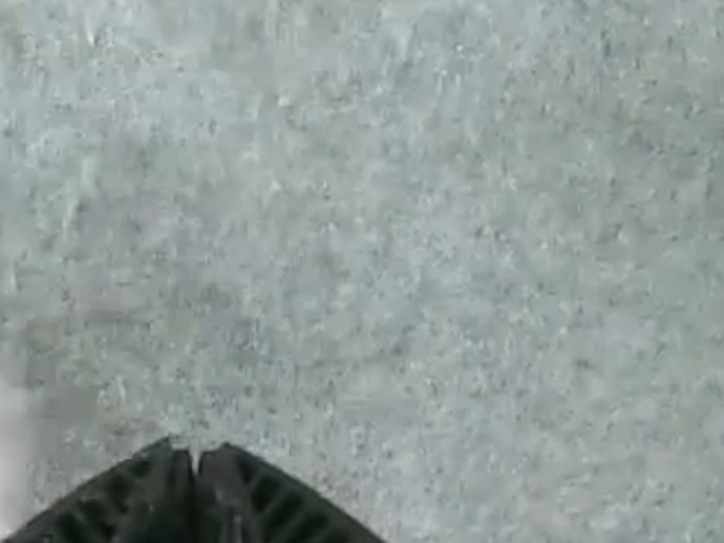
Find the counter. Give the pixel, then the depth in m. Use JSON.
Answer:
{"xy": [561, 91], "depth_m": 0.269}

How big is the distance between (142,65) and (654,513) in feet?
0.597

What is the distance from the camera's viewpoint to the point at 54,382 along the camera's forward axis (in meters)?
0.256

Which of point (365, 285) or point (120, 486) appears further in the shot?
point (365, 285)

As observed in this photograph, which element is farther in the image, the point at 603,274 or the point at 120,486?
the point at 603,274

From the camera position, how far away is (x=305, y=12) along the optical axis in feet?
0.851

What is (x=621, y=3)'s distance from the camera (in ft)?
0.886

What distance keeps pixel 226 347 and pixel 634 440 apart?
4.47 inches

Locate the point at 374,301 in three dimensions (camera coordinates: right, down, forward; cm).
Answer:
(0.3, 0.8, 26.6)

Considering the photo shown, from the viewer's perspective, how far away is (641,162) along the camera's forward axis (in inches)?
10.76

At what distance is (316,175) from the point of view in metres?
0.262

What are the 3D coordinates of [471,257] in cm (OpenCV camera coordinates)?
(2.9, -0.4, 26.9)

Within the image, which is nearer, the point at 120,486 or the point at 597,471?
the point at 120,486

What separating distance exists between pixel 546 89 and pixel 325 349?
8.8 centimetres

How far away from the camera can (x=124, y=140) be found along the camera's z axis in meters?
0.254

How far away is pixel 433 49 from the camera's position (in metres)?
0.264

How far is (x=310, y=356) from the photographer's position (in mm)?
265

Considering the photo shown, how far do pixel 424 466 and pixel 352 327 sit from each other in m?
0.043
